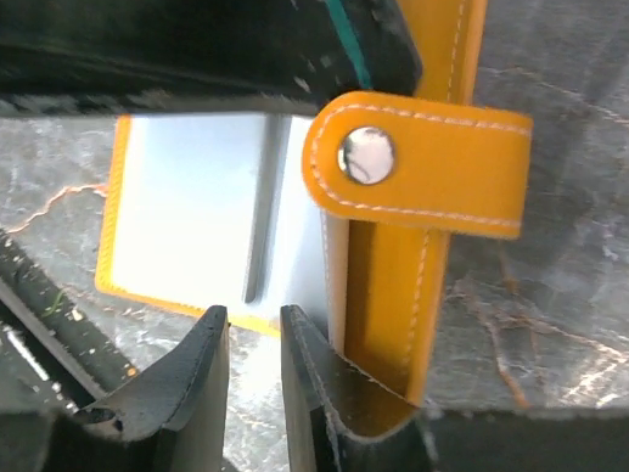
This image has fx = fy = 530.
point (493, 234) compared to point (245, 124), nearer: point (493, 234)
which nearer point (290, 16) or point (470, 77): point (290, 16)
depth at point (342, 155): 89 mm
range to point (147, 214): 182 mm
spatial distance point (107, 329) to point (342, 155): 158 mm
